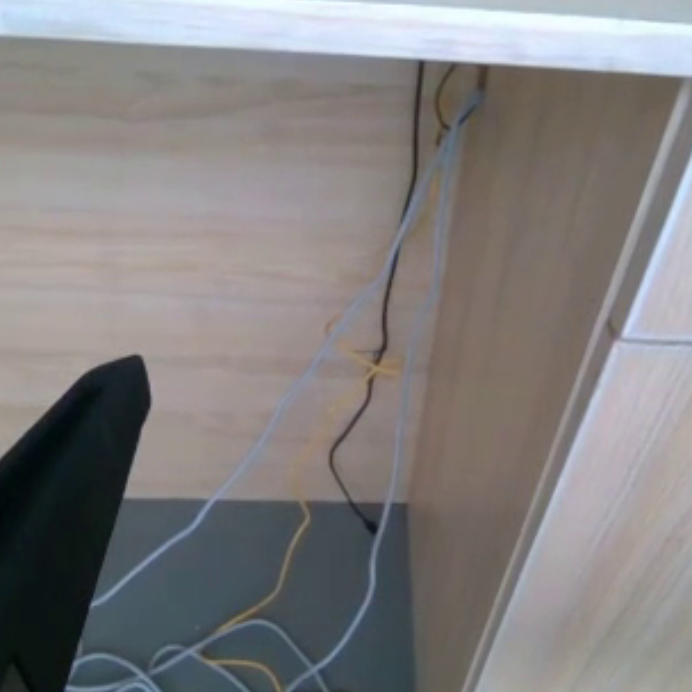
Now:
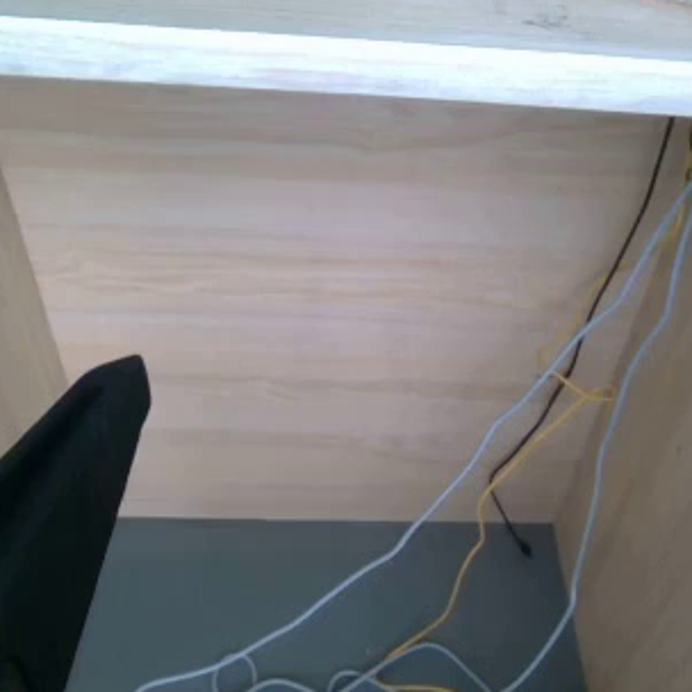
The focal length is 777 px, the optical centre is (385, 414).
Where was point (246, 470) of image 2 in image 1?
hidden
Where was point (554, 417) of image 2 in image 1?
[379, 392]
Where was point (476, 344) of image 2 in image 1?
[283, 319]
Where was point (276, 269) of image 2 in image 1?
[65, 242]
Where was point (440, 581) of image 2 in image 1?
[280, 559]
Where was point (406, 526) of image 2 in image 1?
[255, 505]
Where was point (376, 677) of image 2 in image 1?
[201, 652]
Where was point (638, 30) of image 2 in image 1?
out of view
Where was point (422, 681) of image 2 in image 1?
[242, 656]
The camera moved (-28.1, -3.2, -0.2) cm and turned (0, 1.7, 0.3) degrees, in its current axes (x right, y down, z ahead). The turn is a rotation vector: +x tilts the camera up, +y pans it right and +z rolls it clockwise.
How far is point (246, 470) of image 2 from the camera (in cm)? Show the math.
Match in image 1: hidden, so can't triangulate
Estimated depth ≈ 117.1 cm
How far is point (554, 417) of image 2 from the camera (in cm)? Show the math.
Match in image 1: (379, 392)
Lens distortion: small
Corrected for the turn = (379, 392) rotated by (0, -1.7, -0.3) degrees = (356, 392)
Disparity in x = 356 - 554 = -198 px
Pixels from centre = 356 - 385 = -29 px
Depth = (focal length × move right - pixels from centre × move ahead) / disparity = (777 × (-28.1) - (-29) × (-0.2)) / (-198) = (-21833.7 - 5.8) / (-198) = -21839.5 / (-198) = 110.3 cm
